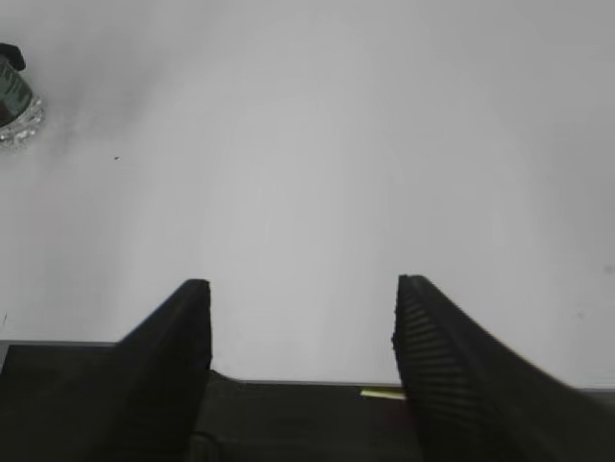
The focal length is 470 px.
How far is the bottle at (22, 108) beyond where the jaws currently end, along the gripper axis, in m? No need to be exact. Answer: about 0.30m
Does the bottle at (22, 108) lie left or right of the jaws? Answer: left
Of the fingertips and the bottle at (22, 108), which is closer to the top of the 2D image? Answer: the bottle at (22, 108)
